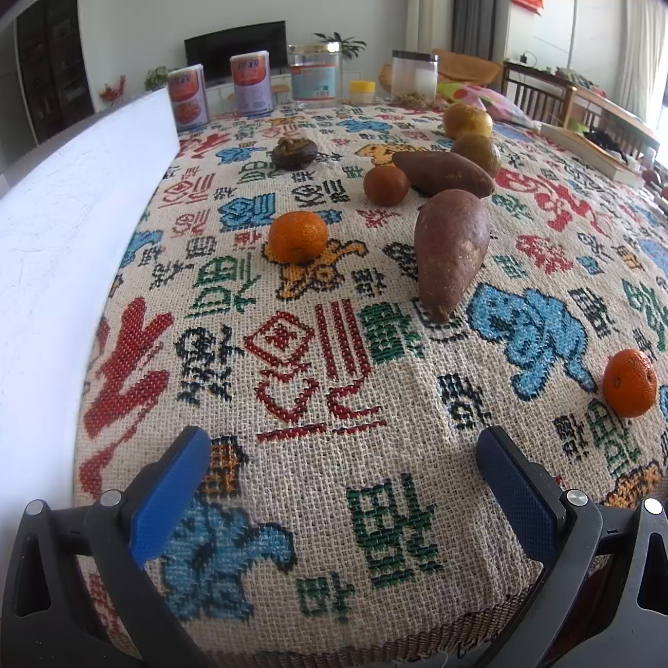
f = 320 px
Question: Could you tell me whether the tangerine at x=299, y=235 would fit into a gap 10 millimeters wide? (yes/no)
Answer: No

Question: Please compute the straight-line distance between the tangerine at x=299, y=235 and the sweet potato at x=453, y=226. Report lengths in mm. Reply in plain English.
Answer: From the tangerine at x=299, y=235 to the sweet potato at x=453, y=226 it is 78 millimeters.

